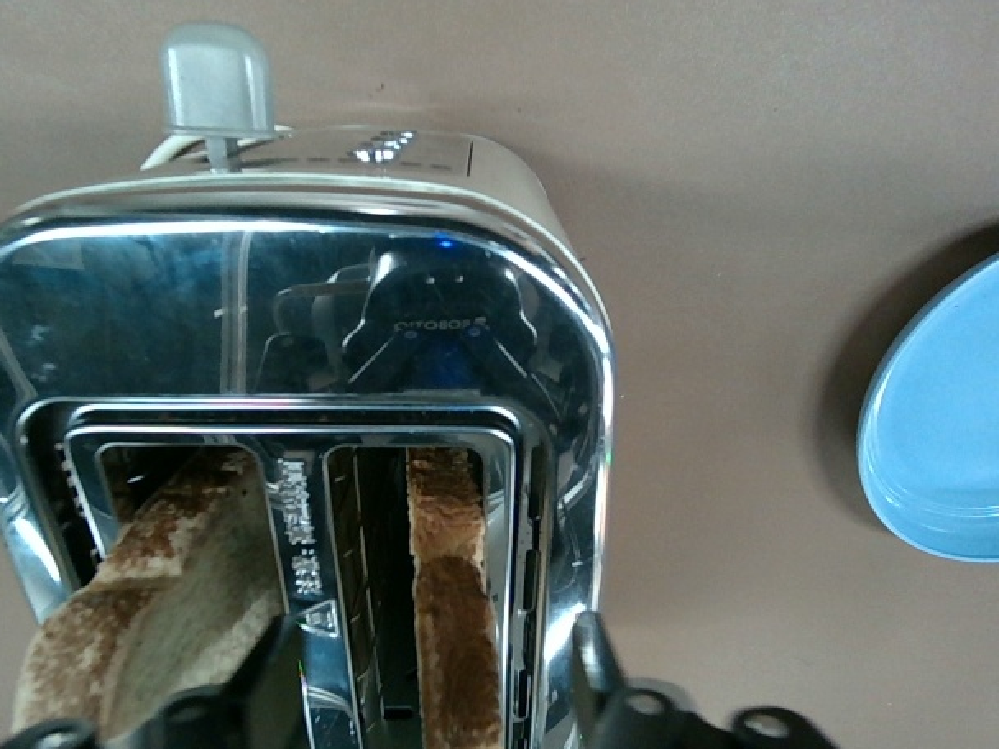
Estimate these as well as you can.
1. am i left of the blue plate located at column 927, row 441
yes
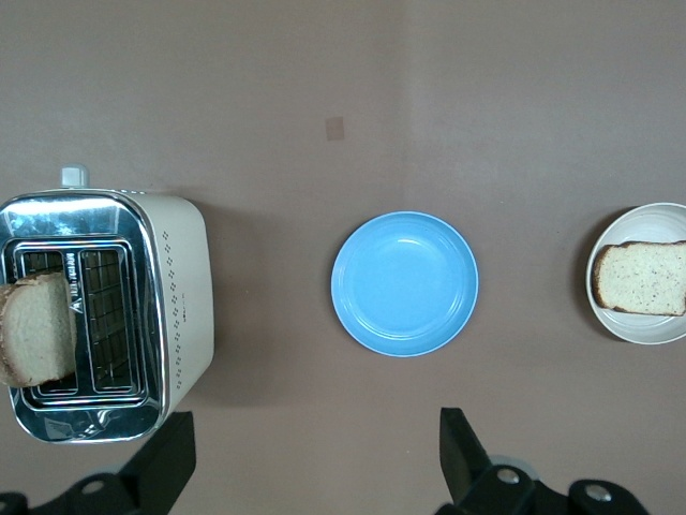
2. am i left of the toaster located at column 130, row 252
no
